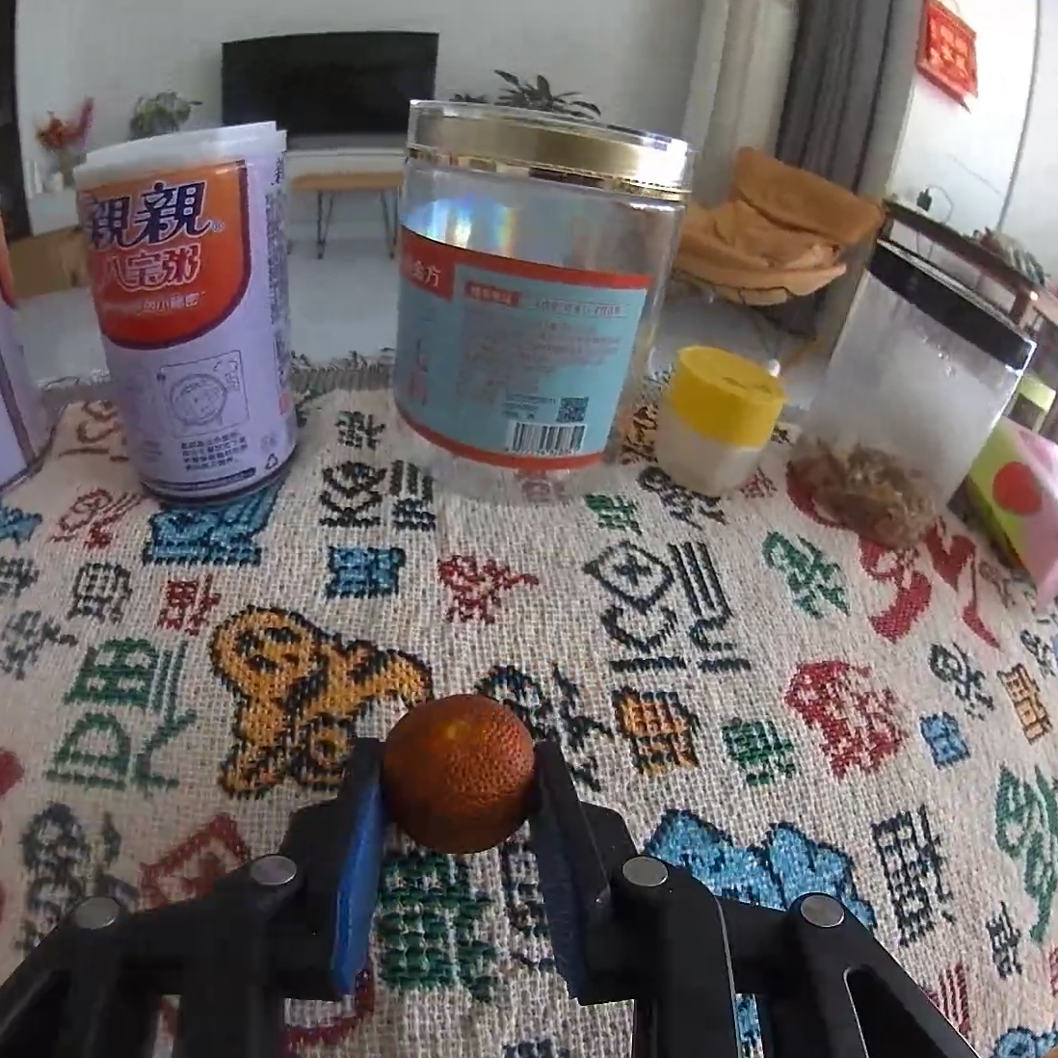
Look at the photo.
To make the centring error on the yellow-lidded pot seen at 720,409 worse, should the camera be rotated left or right?
A: right
B: left
-> B: left
Which edge of the photo, right or left, is the yellow-lidded pot seen at 720,409 farther from?
A: right
B: left
-> B: left
